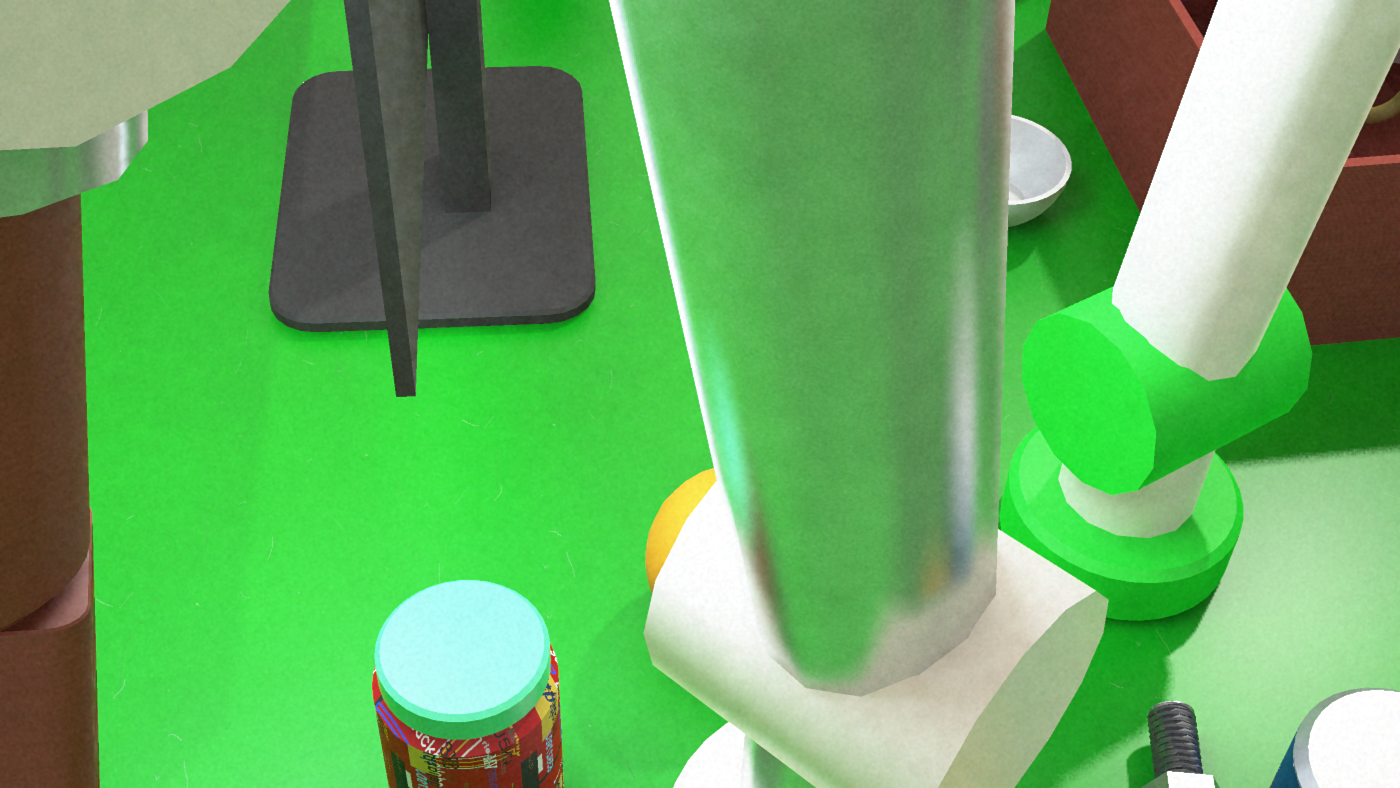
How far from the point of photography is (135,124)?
0.779 ft

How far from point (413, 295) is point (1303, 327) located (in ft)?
1.211

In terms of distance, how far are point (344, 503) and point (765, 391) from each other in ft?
1.523

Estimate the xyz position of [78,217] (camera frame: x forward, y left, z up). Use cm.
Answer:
(24.5, 8.7, 2.5)

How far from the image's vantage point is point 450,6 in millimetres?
863

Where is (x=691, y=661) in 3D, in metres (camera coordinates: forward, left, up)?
(0.561, 0.003, -0.086)

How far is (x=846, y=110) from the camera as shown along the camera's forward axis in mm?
316

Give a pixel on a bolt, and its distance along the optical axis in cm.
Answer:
(1176, 748), 71.2 cm

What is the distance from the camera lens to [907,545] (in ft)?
1.475

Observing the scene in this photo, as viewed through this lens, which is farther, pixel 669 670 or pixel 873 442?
pixel 669 670

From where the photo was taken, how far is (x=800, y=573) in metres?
0.468

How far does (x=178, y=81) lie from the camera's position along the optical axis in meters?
0.217

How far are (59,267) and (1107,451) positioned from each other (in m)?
0.552

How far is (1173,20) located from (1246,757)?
396 millimetres

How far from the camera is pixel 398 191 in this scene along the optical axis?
673 millimetres

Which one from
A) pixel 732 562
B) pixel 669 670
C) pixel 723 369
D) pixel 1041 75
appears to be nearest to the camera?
pixel 723 369

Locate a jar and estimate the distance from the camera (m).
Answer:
(468, 691), 0.619 m

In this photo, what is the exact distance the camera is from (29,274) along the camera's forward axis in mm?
231
